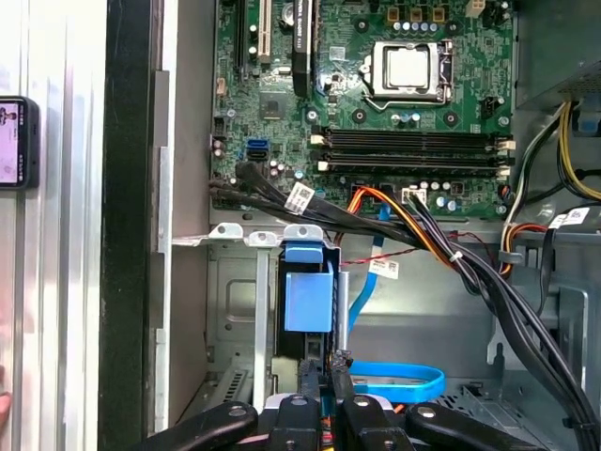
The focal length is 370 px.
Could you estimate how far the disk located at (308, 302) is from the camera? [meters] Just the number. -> 0.165
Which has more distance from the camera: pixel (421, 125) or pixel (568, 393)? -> pixel (421, 125)
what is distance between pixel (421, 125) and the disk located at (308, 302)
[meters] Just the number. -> 0.204
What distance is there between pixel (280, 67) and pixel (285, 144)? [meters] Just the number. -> 0.063
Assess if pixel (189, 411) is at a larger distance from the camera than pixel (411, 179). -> nope
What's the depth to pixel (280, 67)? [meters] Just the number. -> 0.302
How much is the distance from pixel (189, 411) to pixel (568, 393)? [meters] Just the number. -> 0.226
